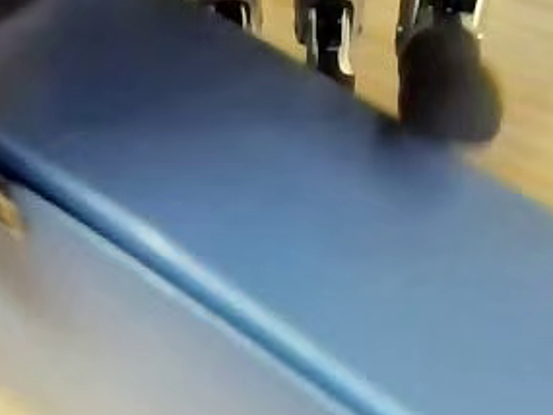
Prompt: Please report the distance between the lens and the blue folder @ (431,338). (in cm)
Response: 8.8 centimetres

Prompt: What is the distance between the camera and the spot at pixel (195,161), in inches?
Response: 3.7 inches

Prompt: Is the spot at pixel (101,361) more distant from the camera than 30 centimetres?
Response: No

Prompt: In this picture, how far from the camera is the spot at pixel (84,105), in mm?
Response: 92 millimetres

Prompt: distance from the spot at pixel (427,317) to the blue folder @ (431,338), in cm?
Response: 0.3 centimetres

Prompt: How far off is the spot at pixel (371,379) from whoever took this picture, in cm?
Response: 8.7 centimetres

